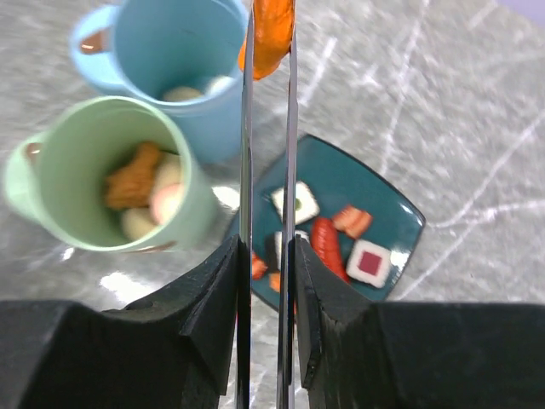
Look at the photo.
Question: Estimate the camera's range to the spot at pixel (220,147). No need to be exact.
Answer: 35 cm.

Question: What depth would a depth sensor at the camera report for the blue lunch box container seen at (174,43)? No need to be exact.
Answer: 31 cm.

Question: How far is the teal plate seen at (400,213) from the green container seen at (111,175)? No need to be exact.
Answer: 30 cm.

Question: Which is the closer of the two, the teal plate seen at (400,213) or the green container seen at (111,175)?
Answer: The green container.

